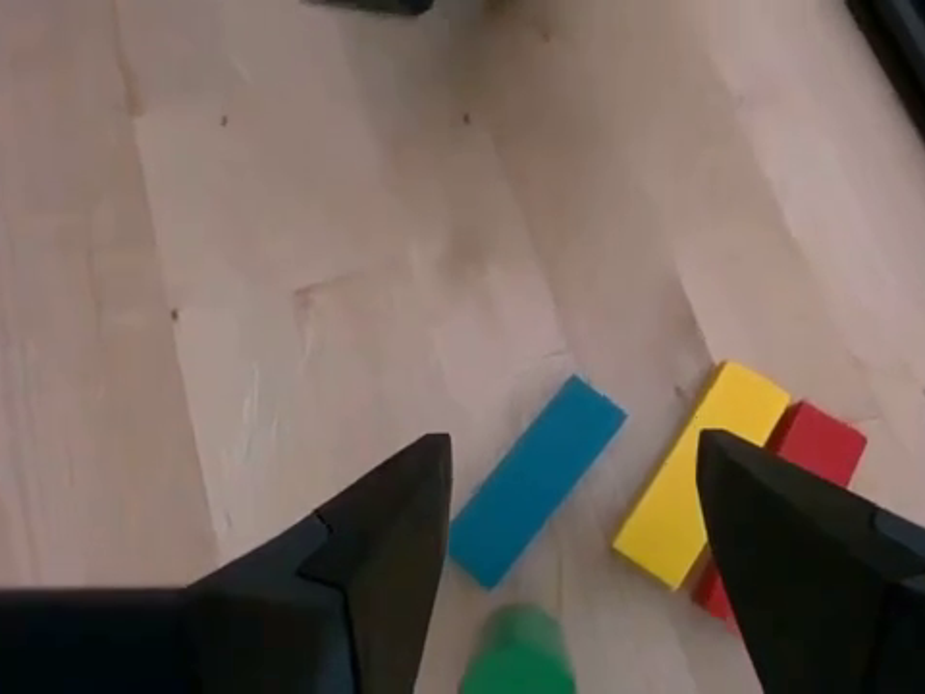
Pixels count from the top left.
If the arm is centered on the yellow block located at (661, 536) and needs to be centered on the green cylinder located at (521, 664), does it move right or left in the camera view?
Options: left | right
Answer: left
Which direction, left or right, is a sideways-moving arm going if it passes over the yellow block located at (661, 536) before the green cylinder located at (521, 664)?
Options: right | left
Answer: left
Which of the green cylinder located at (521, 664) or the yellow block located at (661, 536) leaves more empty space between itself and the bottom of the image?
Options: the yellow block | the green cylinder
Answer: the yellow block
